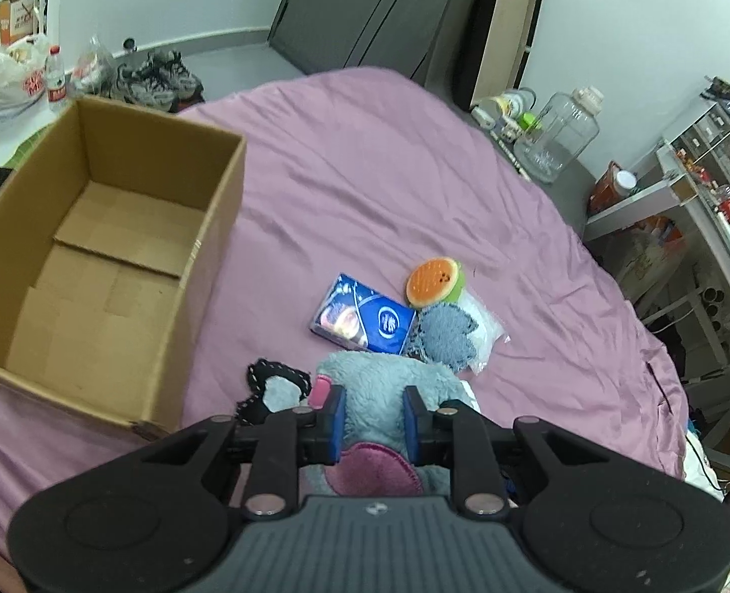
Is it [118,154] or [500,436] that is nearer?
[500,436]

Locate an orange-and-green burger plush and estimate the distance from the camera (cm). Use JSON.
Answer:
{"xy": [435, 282], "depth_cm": 32.3}

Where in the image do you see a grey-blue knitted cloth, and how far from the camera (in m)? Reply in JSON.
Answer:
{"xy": [446, 333], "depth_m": 0.291}

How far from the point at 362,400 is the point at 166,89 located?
3.581 feet

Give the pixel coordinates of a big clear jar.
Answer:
[561,132]

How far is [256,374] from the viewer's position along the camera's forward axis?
0.790ft

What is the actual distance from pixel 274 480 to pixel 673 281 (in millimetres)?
1014

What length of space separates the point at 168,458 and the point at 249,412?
15.6 cm

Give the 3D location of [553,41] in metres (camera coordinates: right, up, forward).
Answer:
(0.486, 0.675, 0.720)

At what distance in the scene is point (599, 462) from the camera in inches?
2.69

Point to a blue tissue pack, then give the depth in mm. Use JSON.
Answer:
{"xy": [361, 316], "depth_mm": 283}

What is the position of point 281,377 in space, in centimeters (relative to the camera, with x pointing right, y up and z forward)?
(-5.5, -5.3, 23.9)

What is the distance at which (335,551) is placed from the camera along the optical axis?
48 millimetres

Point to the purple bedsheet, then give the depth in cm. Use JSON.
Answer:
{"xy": [379, 171], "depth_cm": 40.0}

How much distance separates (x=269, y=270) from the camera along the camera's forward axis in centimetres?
29.3

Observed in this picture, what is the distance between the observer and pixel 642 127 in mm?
692

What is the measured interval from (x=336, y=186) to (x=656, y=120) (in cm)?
88.7

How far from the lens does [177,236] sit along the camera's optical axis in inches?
10.37

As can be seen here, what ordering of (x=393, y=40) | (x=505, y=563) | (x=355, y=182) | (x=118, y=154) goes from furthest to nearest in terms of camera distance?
(x=393, y=40), (x=355, y=182), (x=118, y=154), (x=505, y=563)

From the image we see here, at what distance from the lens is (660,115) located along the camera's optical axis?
63.8cm

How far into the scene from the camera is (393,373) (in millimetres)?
151

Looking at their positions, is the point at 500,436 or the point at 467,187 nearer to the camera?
the point at 500,436

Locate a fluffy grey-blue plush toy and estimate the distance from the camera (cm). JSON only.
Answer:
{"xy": [379, 377], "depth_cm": 14.9}
